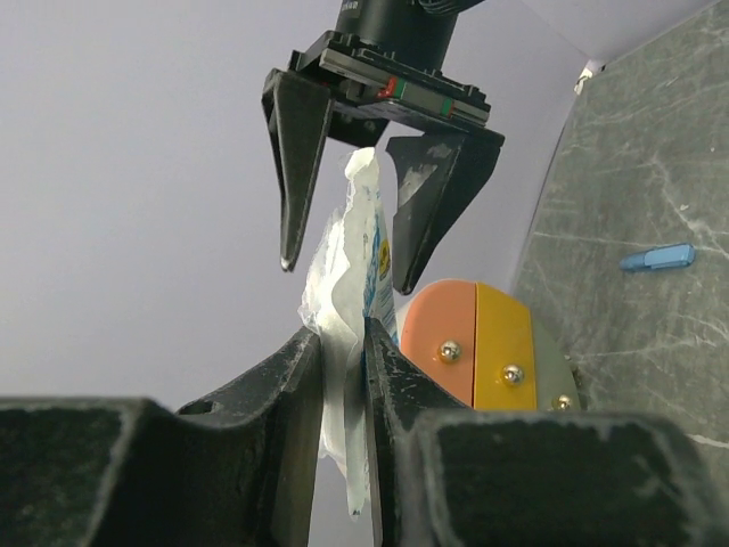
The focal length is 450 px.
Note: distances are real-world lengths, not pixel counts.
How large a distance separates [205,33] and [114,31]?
0.112 meters

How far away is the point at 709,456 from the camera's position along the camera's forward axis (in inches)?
15.10

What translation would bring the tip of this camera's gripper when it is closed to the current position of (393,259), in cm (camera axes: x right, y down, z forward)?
(1.4, -2.7, 7.7)

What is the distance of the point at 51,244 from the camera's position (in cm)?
52.5

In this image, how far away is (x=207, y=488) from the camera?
0.045 meters

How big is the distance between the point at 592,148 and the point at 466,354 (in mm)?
478

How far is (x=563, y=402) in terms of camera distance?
1.524ft

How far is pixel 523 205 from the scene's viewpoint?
78.4 centimetres

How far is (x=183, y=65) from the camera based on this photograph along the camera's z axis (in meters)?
0.591

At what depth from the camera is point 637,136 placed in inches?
25.19

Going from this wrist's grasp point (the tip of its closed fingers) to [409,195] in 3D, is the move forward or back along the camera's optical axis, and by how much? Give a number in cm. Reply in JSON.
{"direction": "forward", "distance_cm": 8.2}

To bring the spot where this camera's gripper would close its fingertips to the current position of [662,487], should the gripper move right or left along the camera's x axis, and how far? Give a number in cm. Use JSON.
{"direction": "right", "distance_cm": 1.9}

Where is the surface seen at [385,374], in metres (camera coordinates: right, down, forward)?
(0.005, 0.021, 0.097)

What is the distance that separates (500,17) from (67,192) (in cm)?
74.5

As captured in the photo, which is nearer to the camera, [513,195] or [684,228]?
[684,228]

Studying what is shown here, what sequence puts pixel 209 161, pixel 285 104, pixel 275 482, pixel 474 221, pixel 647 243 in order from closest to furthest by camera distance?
pixel 275 482, pixel 285 104, pixel 647 243, pixel 209 161, pixel 474 221

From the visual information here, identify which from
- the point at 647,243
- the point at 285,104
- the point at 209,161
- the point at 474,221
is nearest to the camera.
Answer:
the point at 285,104

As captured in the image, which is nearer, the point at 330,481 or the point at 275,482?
the point at 275,482

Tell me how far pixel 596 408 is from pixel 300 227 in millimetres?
458

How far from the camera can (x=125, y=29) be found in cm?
57.0

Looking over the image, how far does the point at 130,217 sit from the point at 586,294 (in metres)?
0.598

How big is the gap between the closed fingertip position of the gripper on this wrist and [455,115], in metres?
0.110

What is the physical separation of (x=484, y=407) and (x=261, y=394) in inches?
14.69

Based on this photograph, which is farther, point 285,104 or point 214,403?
point 285,104

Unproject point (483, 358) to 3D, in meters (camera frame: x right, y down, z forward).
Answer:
(0.121, 0.082, 0.447)

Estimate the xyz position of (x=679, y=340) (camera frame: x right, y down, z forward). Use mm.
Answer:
(323, 65, 451)

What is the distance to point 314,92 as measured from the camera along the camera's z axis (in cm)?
18.0
